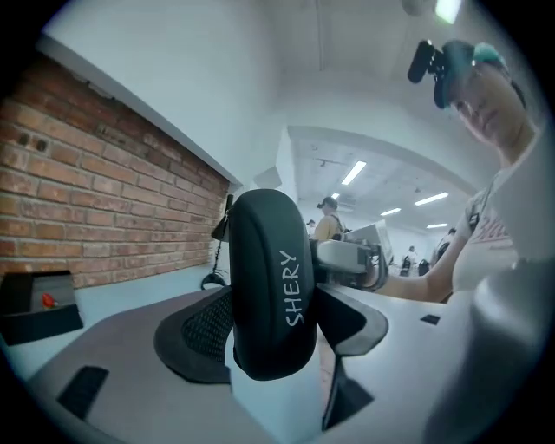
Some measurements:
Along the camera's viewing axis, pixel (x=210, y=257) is 96.1 centimeters out.
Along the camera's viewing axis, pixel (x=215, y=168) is 76.8 centimeters out.
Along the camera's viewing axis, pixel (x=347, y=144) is 117.4 centimeters out.
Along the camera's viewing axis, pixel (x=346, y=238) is 20.8 centimeters out.
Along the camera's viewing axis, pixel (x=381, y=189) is 328.6 centimeters out.
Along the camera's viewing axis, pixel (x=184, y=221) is 67.1 centimeters out.
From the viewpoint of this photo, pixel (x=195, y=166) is 66.4 centimeters away.
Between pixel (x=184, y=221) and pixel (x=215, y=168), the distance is 38.1 centimeters.
